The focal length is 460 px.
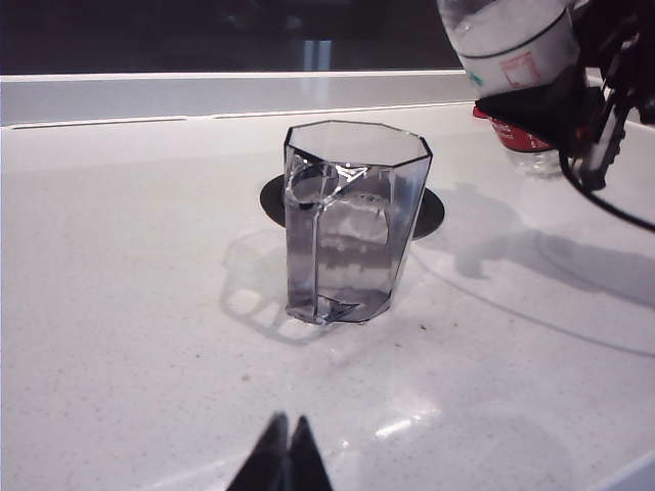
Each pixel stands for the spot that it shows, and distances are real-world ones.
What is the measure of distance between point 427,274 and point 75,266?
24.2 cm

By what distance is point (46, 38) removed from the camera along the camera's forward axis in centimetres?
56.5

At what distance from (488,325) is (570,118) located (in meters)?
0.13

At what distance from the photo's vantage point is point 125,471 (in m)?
0.19

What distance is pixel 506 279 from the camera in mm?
337

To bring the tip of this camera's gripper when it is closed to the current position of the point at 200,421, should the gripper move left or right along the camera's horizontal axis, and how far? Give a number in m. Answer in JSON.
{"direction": "left", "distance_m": 0.053}

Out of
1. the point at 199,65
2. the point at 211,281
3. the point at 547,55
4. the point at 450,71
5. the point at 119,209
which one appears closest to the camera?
the point at 547,55

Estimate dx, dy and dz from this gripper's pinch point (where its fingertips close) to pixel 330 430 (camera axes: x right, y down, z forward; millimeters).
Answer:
(6, 46, 119)

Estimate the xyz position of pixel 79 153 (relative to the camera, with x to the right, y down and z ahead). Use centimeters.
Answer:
(-27.2, -9.8, 49.4)

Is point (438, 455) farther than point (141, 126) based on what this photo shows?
No

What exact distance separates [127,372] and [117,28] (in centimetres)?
52.1

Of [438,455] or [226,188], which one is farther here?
[226,188]

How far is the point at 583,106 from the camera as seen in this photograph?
0.900 feet

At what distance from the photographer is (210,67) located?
659 mm

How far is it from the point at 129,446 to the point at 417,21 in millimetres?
755

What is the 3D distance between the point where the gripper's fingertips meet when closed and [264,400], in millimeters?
139

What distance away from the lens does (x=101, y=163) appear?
1.558 ft

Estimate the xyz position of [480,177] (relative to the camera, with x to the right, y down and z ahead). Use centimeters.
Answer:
(16.0, -7.7, 51.6)

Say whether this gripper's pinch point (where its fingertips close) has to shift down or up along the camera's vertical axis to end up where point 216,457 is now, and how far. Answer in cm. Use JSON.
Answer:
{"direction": "down", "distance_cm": 5.2}

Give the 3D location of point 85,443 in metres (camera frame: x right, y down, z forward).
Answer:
(-0.107, 0.084, 0.199)

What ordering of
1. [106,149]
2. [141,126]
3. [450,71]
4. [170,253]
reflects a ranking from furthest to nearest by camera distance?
[450,71] → [141,126] → [106,149] → [170,253]

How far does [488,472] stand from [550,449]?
1.37 inches

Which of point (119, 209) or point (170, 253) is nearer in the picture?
point (170, 253)

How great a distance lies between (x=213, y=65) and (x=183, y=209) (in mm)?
346

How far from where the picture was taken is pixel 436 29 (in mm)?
783

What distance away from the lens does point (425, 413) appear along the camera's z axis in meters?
0.23

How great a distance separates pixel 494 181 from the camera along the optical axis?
1.673 feet
